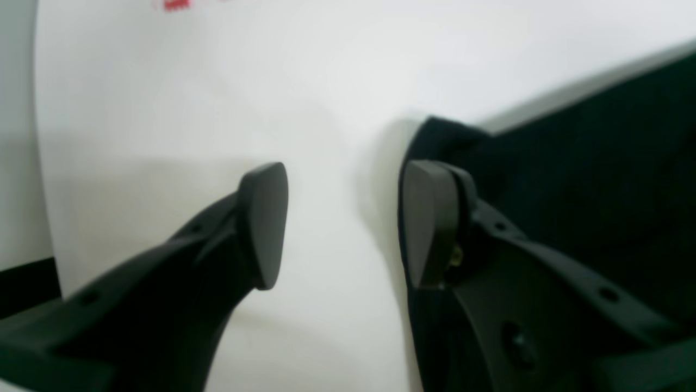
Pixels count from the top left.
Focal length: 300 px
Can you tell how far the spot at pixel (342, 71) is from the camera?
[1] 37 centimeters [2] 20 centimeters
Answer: [2]
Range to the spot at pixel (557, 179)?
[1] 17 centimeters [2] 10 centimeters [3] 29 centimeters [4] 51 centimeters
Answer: [1]
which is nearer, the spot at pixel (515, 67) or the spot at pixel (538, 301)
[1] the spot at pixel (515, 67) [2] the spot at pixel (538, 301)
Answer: [2]
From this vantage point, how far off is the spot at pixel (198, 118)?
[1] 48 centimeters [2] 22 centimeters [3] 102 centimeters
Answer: [2]
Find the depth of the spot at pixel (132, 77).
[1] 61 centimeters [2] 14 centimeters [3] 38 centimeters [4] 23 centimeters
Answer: [4]
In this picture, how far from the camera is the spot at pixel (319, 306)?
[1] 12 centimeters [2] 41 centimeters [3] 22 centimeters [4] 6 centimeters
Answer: [3]
